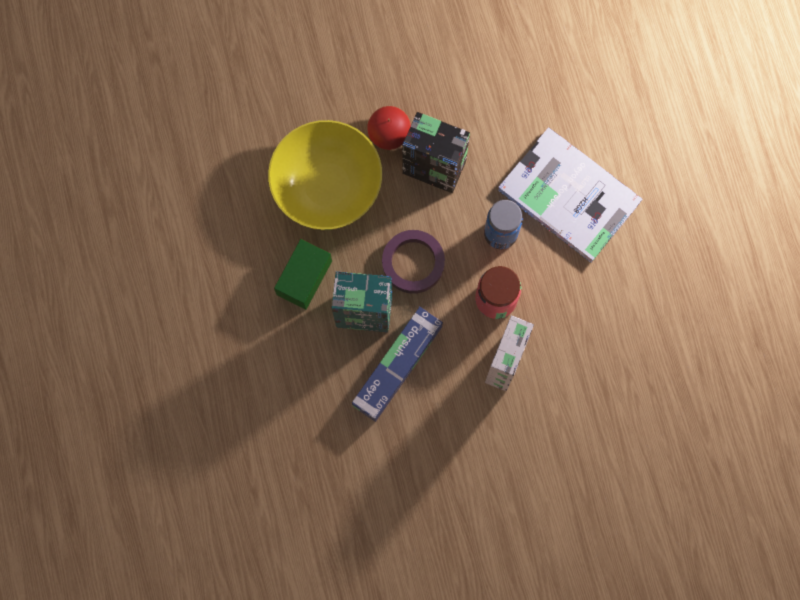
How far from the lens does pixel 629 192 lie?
248.0 cm

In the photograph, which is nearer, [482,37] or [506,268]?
[506,268]

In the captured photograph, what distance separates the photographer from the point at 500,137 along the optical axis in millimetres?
2526

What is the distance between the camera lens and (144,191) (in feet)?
8.222

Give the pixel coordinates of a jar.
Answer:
(503, 224)

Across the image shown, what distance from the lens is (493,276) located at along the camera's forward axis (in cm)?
236.4

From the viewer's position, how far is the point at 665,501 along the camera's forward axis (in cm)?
238.8

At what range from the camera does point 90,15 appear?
2.577 metres

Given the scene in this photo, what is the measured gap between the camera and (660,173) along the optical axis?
2511mm

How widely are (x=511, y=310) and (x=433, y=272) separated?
15.1 centimetres

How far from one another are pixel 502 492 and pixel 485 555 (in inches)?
4.30

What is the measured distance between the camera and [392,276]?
2447 millimetres

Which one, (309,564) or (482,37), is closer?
(309,564)

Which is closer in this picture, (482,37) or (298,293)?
(298,293)

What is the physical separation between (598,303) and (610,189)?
203 mm

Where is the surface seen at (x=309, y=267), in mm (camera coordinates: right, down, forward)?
(-155, -56, 2417)

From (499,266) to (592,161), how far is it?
28.4 cm

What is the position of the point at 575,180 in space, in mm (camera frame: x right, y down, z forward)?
(309, -210, 2485)

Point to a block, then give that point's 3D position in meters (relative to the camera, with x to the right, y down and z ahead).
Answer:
(303,274), at (-0.165, -0.044, 2.415)
